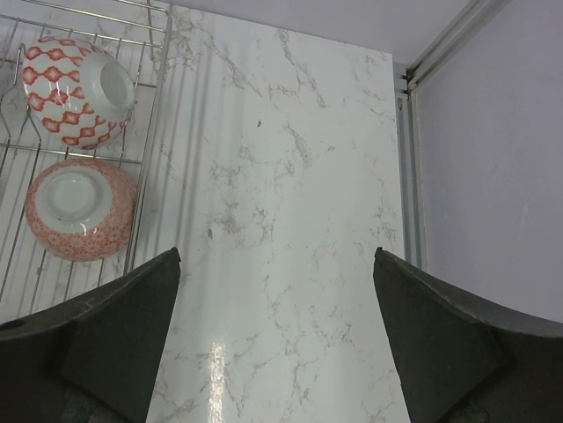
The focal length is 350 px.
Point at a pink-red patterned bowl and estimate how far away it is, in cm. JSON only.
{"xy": [81, 200], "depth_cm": 33.1}
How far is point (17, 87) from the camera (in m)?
0.426
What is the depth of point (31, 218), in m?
0.335
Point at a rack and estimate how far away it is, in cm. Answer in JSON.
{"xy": [38, 281], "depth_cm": 37.7}
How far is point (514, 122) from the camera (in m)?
0.419
